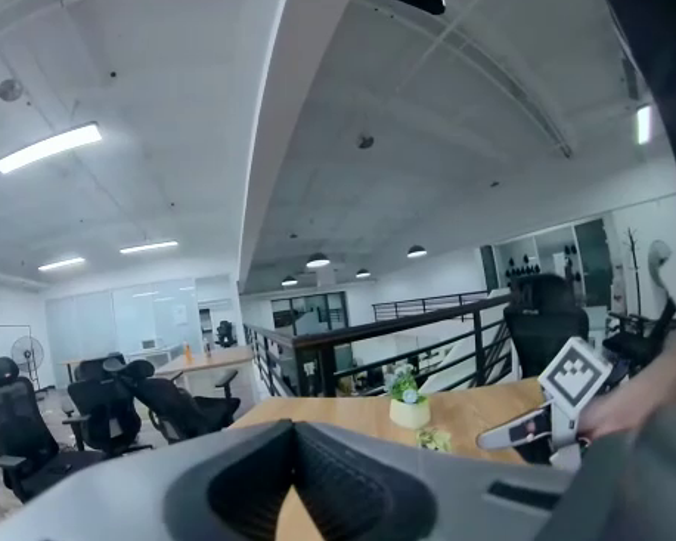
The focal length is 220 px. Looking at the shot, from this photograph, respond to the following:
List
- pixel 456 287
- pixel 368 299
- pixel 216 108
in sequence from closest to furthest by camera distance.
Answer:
pixel 216 108, pixel 456 287, pixel 368 299

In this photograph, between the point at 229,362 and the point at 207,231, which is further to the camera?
the point at 207,231

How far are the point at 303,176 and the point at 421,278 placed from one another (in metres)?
4.47

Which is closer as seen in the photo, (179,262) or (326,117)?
(326,117)

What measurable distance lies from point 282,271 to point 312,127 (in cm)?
410.6

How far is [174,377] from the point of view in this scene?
1.32 m

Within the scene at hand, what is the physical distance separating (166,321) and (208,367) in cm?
336.3

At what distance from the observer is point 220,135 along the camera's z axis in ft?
8.38

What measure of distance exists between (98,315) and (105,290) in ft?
1.88

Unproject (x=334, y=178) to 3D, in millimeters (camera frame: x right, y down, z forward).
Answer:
(-37, -1675, 4014)

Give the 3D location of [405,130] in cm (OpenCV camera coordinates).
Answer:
(102.8, -206.7, 314.0)

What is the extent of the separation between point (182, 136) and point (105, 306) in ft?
12.61

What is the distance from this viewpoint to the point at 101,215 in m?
2.71

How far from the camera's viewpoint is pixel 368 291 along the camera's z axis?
690.9 centimetres

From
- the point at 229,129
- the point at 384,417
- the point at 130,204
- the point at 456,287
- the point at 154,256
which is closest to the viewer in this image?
the point at 384,417

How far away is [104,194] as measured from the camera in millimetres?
2397

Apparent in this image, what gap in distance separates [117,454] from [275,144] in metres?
2.50

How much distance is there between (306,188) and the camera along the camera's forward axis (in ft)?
13.54

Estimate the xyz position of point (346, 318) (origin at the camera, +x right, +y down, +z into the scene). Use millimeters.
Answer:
(257, 1395, 6442)

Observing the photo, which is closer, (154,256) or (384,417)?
(384,417)

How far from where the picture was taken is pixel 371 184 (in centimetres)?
441.8

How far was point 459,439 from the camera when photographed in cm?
45.8

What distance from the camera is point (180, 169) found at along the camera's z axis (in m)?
2.82
